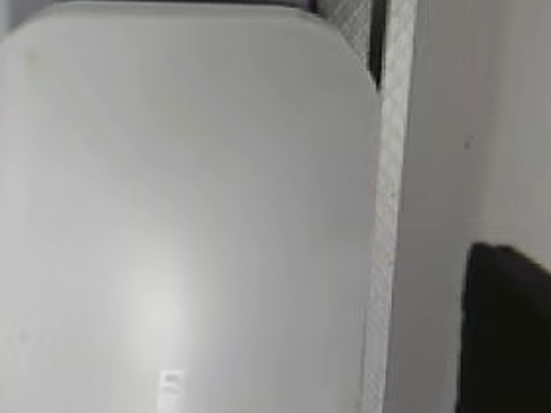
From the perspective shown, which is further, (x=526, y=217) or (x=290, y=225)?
(x=526, y=217)

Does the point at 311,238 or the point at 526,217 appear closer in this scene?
the point at 311,238

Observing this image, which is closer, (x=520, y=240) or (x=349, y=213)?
(x=349, y=213)

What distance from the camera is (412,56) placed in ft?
0.591

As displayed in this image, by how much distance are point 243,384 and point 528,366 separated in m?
0.084

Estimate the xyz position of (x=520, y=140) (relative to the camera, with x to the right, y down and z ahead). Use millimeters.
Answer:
(47, -13, 190)

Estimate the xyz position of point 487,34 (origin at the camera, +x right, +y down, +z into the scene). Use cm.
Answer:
(3.8, -3.2, 17.9)

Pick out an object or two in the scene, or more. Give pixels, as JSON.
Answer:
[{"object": "eraser", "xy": [176, 329]}]

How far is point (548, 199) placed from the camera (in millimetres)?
197

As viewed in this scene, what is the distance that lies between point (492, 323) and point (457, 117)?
8.0 cm

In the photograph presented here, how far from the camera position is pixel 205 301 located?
172 mm

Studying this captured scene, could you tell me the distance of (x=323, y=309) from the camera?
176 millimetres

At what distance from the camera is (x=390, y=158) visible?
191mm

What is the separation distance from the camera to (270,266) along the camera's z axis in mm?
170

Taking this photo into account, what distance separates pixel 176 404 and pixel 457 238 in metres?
0.065

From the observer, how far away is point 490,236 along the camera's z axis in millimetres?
200

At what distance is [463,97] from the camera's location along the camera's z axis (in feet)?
0.606

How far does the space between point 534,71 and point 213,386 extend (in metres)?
0.083
